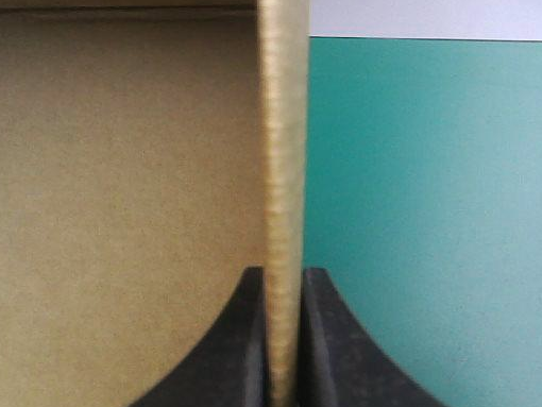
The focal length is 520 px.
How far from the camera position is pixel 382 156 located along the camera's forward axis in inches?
19.68

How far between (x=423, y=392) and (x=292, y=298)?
26mm

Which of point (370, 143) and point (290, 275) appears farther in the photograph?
point (370, 143)

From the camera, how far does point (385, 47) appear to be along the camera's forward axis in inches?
21.96

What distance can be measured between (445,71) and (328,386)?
49.7 cm

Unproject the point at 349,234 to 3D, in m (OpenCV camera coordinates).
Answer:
(0.071, 0.028, 0.477)

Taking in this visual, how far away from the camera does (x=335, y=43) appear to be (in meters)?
0.587

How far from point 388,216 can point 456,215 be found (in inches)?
2.26

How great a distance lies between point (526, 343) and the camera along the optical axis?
0.387 meters

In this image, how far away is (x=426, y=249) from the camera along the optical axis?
0.445m

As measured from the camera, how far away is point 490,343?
15.60 inches

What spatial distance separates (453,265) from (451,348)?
0.065 m

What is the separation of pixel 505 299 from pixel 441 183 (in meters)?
0.112

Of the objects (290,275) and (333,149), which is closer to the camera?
(290,275)

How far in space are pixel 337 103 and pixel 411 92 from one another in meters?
0.077

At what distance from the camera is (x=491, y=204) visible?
1.449ft

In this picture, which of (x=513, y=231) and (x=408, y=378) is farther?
(x=513, y=231)

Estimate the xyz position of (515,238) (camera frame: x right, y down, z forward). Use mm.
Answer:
(196, 28, 422)

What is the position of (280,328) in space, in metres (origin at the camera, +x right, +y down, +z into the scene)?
(0.002, 0.022, 0.092)

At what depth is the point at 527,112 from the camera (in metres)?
0.465

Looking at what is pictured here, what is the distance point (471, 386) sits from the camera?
0.389 metres
